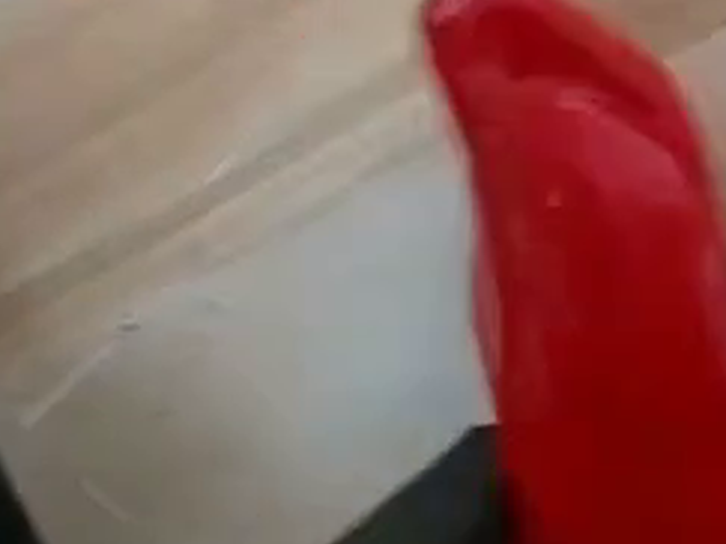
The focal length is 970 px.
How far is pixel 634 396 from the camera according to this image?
3.17 inches

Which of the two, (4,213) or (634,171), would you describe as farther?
(4,213)

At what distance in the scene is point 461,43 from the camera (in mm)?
83

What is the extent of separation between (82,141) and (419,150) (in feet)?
0.16

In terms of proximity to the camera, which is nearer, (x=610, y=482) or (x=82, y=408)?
(x=610, y=482)

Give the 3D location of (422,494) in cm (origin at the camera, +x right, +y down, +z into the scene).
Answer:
(0.6, 2.0, 8.6)

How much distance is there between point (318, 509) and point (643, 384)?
0.226 ft

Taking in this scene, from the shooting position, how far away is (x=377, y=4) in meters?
0.12

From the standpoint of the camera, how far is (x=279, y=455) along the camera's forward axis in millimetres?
138

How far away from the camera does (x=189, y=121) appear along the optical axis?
0.13m

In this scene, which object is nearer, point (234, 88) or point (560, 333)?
point (560, 333)

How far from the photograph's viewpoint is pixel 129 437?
150 millimetres

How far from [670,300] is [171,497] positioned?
93mm

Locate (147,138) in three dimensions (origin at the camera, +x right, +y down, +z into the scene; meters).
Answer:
(-0.027, -0.017, 0.135)

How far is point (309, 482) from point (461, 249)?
0.136ft

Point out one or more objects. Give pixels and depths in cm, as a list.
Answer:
- long red pepper [619, 440]: 8.1 cm

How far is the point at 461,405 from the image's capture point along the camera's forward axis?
4.87 inches

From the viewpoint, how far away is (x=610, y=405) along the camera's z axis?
0.08m
